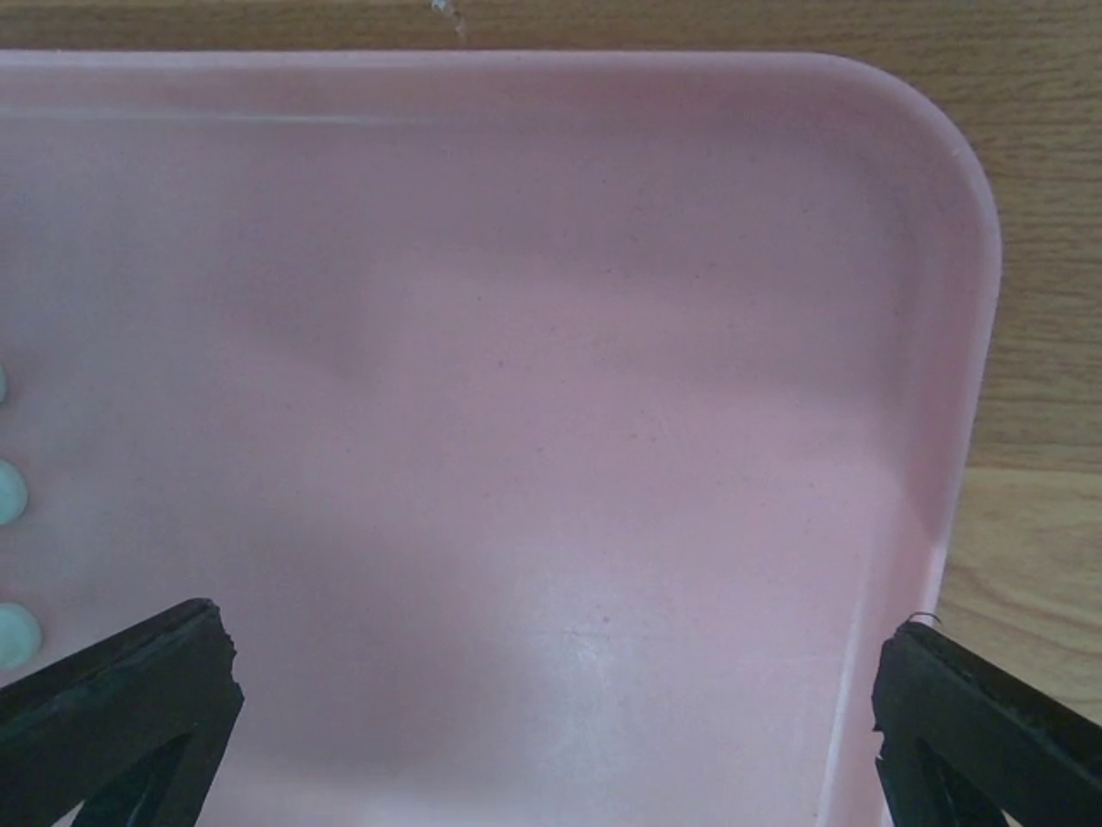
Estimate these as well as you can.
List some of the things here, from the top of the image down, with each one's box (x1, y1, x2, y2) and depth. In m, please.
- pink plastic tray: [0, 53, 1000, 827]; 0.134 m
- small white round object: [0, 460, 28, 525]; 0.152 m
- small white round object: [0, 603, 43, 670]; 0.160 m

